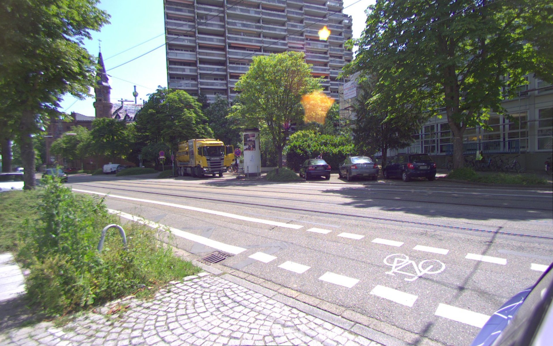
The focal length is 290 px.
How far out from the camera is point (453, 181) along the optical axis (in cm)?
1362

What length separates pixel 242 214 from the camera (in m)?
7.86

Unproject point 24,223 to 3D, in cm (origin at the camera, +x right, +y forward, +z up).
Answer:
(-290, 334, -60)

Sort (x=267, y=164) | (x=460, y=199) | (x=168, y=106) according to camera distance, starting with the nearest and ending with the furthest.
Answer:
1. (x=460, y=199)
2. (x=267, y=164)
3. (x=168, y=106)

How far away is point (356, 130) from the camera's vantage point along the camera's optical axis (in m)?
22.8

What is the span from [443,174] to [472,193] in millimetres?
8050

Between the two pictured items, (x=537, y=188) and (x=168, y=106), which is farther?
(x=168, y=106)

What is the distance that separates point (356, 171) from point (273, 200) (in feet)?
28.3

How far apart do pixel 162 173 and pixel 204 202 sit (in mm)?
25150

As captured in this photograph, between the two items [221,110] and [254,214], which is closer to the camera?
[254,214]

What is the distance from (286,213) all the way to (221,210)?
2.13 meters

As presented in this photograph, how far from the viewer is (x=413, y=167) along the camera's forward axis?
49.2ft

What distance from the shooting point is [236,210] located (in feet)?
27.3

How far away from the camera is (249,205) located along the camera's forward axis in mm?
9077

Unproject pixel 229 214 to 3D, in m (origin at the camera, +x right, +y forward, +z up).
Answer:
(-1.18, 7.89, -1.20)

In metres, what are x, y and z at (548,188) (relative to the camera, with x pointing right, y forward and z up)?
(9.97, 10.34, -0.66)

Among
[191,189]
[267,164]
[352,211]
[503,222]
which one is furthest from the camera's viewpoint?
[267,164]

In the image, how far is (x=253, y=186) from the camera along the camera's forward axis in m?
14.9

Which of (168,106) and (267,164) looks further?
(168,106)

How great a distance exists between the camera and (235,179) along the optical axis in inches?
887

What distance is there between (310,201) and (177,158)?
28884 millimetres

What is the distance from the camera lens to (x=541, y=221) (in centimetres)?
550

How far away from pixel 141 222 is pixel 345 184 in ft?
33.5
